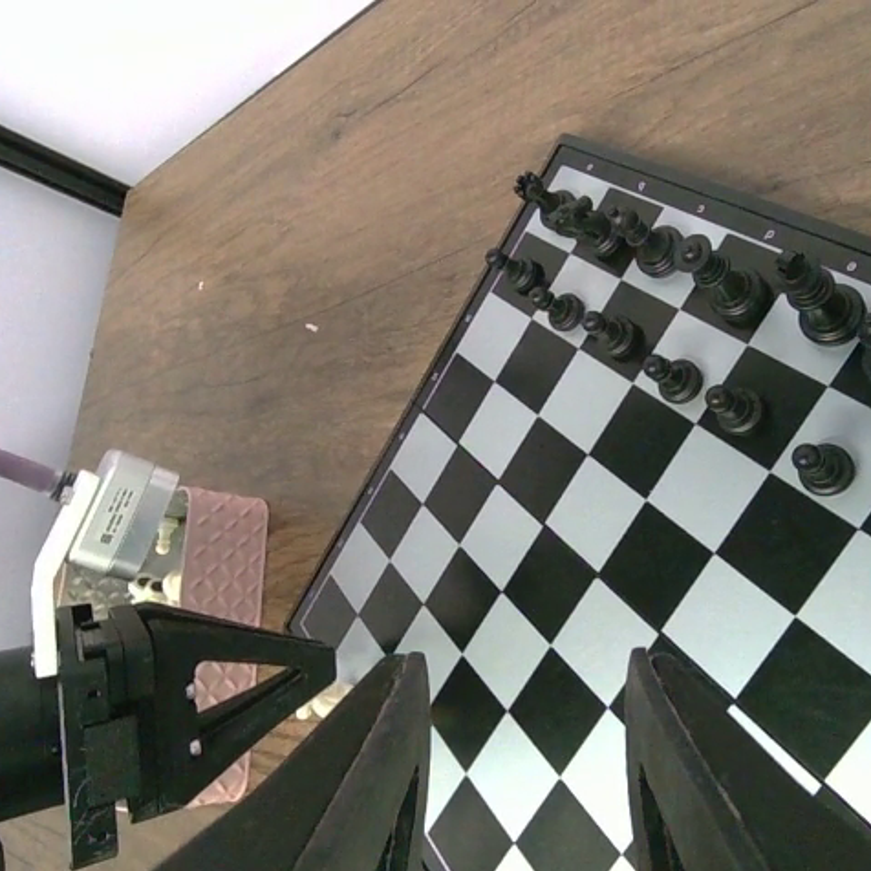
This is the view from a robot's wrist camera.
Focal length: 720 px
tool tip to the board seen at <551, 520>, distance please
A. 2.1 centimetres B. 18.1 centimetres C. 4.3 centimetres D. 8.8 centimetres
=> B. 18.1 centimetres
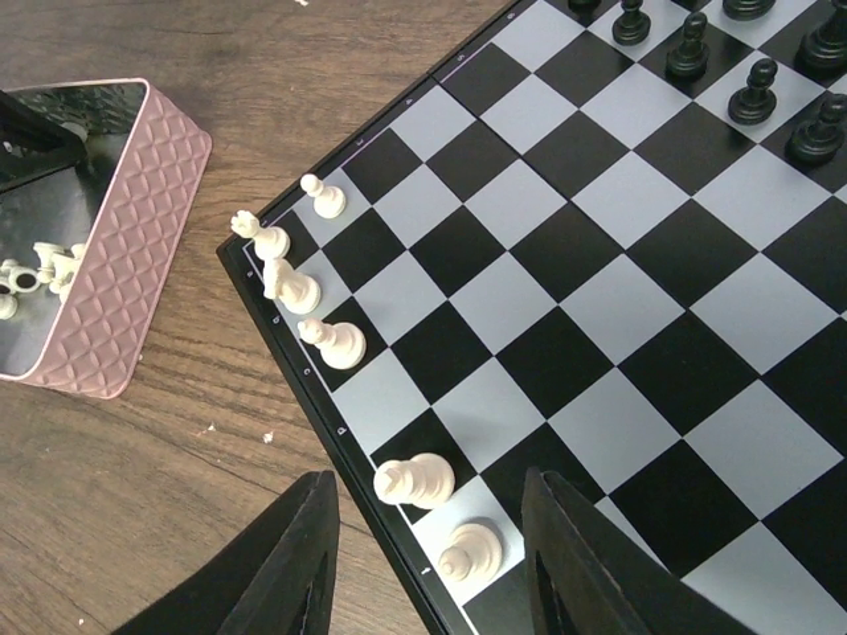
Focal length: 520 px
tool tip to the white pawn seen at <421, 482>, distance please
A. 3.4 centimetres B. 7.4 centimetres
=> B. 7.4 centimetres
